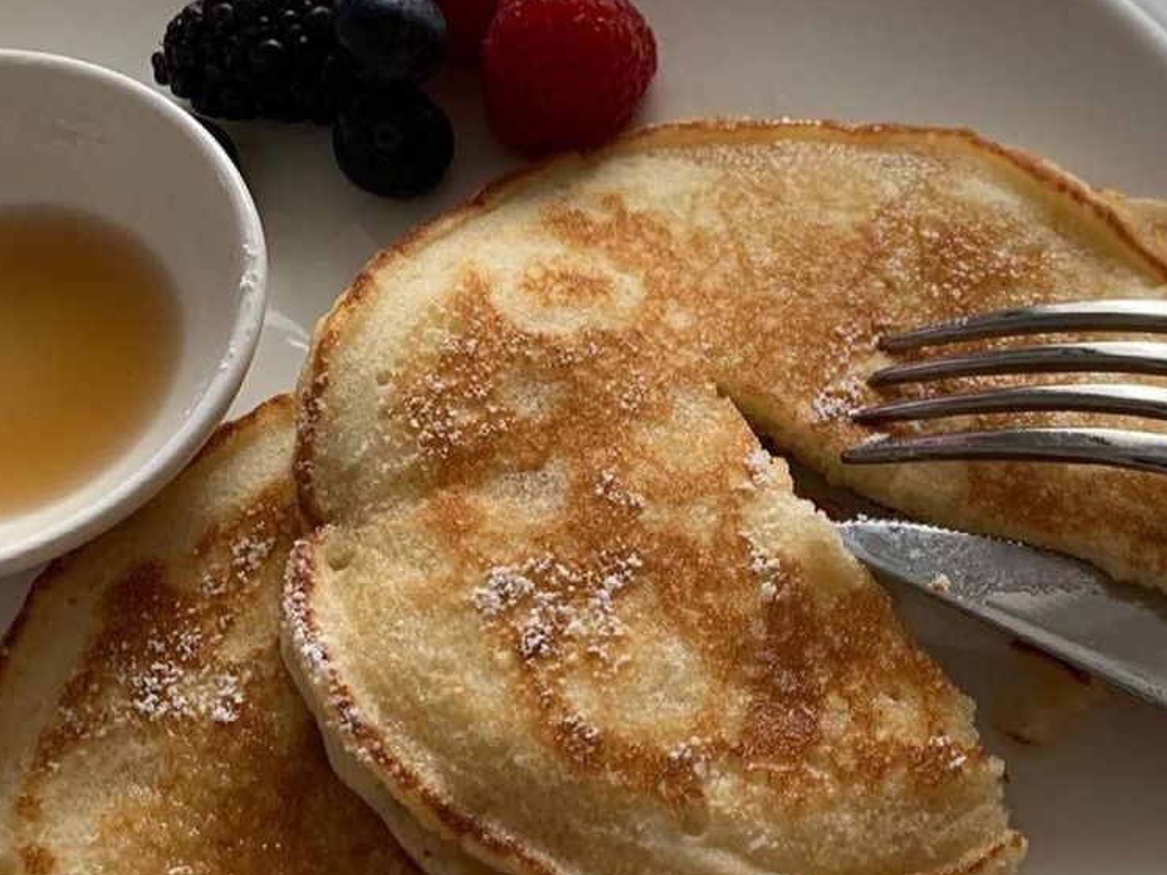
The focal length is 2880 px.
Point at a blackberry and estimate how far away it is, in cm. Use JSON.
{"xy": [261, 47], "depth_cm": 37.2}
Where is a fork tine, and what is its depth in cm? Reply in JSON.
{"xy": [1079, 453], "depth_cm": 33.4}
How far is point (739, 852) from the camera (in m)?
0.316
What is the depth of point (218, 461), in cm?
34.8
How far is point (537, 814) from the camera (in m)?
0.316
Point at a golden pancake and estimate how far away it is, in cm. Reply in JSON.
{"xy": [683, 555], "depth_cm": 33.2}
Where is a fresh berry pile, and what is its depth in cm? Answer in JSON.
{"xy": [408, 43], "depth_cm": 37.0}
